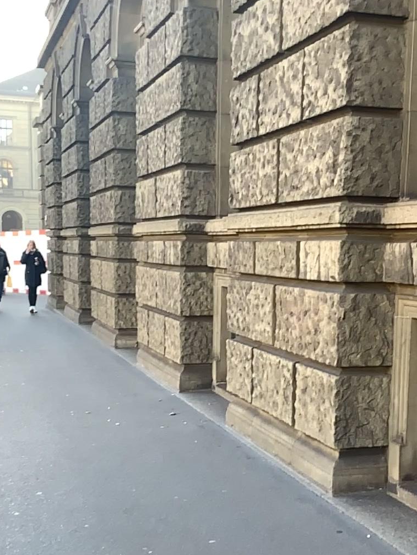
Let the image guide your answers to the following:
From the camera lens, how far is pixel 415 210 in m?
4.81

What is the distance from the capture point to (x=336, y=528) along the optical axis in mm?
4722

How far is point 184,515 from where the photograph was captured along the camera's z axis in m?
4.84

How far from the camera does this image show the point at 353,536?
4567mm

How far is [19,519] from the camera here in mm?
4676

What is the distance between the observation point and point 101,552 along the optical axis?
13.8 feet
